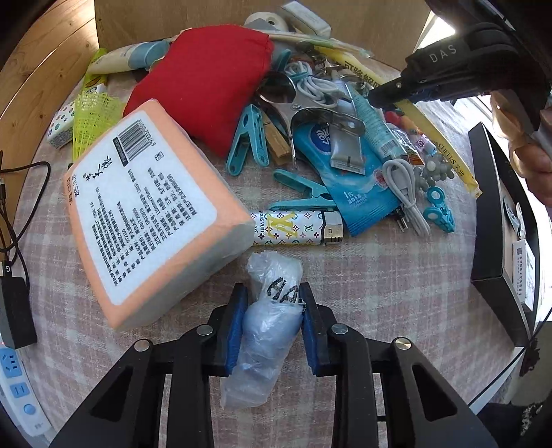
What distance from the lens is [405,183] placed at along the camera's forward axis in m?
0.13

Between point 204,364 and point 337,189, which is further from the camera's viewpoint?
point 337,189

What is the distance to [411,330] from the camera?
0.13 m

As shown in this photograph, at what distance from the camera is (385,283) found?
0.449 ft

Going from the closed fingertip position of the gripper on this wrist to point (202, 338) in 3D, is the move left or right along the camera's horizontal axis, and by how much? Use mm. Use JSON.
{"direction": "left", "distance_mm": 26}

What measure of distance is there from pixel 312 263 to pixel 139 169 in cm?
11.1

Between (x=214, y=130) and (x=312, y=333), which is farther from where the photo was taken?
(x=214, y=130)

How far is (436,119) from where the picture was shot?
0.20 meters

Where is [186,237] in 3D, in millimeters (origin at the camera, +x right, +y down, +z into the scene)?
(-32, 2, 74)

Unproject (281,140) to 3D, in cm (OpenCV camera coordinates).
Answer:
(0.6, -6.2, 13.3)

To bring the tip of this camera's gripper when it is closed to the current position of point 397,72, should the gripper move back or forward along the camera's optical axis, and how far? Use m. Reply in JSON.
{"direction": "forward", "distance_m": 0.093}

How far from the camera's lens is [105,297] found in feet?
0.21

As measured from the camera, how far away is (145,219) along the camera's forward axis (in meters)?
0.07

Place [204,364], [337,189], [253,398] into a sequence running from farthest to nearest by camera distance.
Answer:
1. [337,189]
2. [253,398]
3. [204,364]

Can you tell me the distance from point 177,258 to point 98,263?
40mm

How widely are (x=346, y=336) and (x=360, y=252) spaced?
8.0 centimetres

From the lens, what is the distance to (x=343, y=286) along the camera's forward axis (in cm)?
13.2

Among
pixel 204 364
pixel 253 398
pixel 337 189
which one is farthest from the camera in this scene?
pixel 337 189

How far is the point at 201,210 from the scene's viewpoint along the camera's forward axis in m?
0.08

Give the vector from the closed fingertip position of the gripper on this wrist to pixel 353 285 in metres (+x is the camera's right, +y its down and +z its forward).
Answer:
(0.055, 0.001, 0.003)

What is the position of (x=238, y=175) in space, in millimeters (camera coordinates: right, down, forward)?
(-23, -38, 137)

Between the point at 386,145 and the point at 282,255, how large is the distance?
113 mm

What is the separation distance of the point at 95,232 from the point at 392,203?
17.8 cm

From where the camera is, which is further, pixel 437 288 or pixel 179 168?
pixel 437 288

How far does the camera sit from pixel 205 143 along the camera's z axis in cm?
13.6

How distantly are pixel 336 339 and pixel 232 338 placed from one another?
40mm

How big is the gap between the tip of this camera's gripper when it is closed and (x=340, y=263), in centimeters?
4.8
